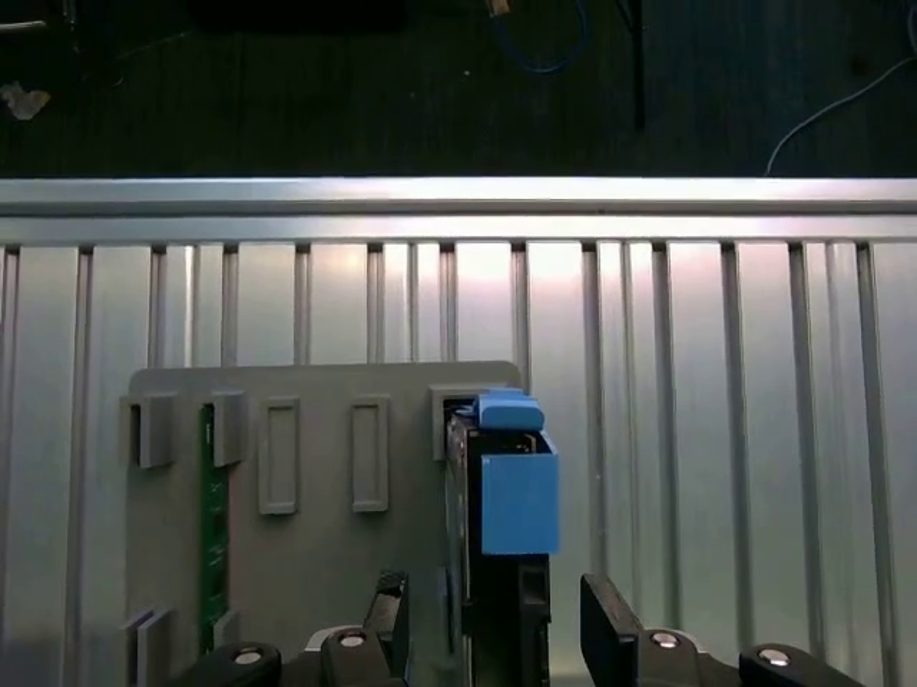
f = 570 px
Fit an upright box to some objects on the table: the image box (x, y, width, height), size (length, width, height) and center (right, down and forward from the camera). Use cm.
1. gray plastic holder: [120, 394, 55, 75], [3.5, 1.6, 3.1], [-15.5, 4.4, 28.6] cm

